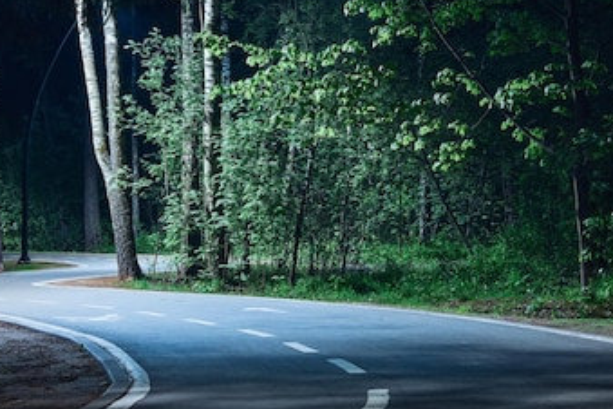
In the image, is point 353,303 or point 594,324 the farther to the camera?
point 353,303

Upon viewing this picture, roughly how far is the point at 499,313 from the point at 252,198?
998cm

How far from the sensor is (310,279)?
30.9 meters

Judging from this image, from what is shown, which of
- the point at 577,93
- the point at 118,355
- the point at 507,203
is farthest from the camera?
the point at 507,203

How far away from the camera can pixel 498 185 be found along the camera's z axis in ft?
135

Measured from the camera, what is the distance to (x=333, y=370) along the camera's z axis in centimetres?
1462

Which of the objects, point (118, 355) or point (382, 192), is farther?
point (382, 192)

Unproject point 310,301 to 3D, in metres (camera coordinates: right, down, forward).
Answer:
(0.07, 1.88, 26.45)

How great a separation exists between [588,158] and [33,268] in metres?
26.6

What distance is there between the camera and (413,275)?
30.1 meters

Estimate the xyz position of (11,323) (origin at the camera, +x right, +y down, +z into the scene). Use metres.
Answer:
(-4.95, 1.98, 22.99)

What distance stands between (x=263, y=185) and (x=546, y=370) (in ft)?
57.3

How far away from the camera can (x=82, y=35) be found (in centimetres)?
3347

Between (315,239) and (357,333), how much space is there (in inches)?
514

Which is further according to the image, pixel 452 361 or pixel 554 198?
pixel 554 198

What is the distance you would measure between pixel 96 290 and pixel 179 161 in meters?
3.84

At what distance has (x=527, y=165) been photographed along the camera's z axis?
3404 cm

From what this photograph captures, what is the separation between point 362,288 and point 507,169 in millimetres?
8521

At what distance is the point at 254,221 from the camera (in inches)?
1230

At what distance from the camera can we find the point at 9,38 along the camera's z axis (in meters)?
18.0

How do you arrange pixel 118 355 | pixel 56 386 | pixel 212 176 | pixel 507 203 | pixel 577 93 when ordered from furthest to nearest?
pixel 507 203, pixel 212 176, pixel 577 93, pixel 118 355, pixel 56 386

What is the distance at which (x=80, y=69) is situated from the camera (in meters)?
72.2

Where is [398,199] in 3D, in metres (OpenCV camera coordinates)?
(2.43, -0.12, 35.59)
